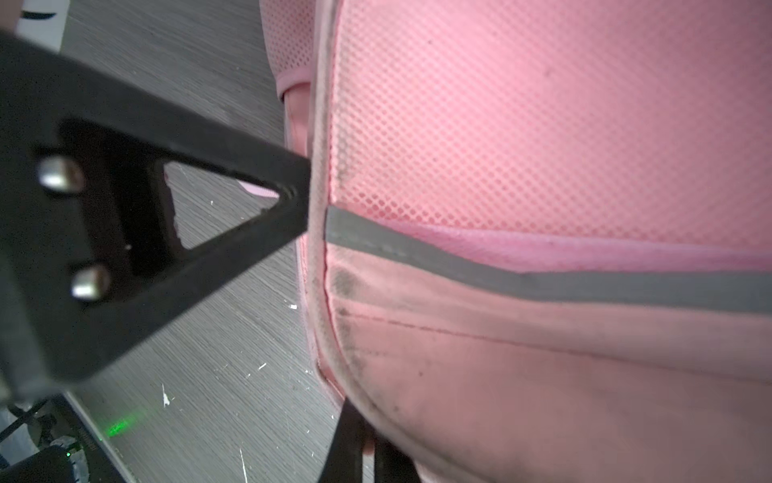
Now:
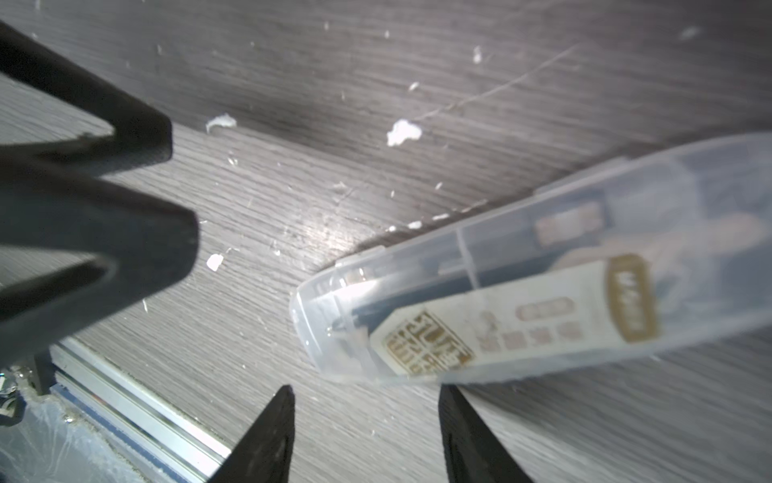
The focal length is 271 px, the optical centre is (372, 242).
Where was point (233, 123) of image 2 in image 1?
out of view
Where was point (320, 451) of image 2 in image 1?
out of view
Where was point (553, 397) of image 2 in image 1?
out of view
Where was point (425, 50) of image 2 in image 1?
out of view
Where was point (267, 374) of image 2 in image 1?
out of view
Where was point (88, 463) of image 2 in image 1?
out of view
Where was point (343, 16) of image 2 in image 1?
out of view
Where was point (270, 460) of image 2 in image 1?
on the gripper
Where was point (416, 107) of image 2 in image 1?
out of view
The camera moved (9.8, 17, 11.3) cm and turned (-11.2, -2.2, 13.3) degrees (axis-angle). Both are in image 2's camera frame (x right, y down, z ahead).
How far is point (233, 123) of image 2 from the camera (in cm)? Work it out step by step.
Match in image 1: out of view, so can't triangulate
Estimated depth ≈ 10.6 cm
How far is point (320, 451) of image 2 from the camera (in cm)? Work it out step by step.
Match in image 1: out of view, so can't triangulate
Estimated depth ≈ 14.2 cm
